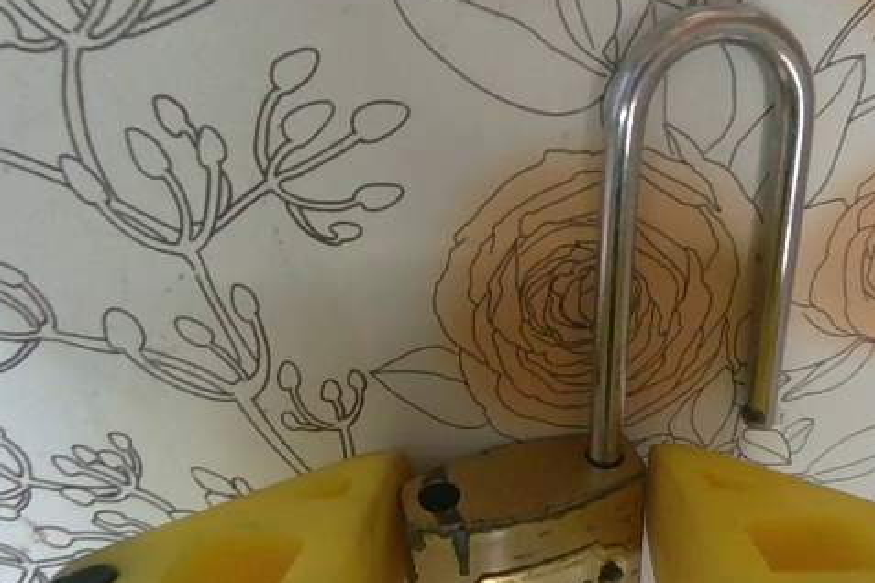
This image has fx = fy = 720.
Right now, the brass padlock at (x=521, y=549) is 1.2 cm from the gripper tips.
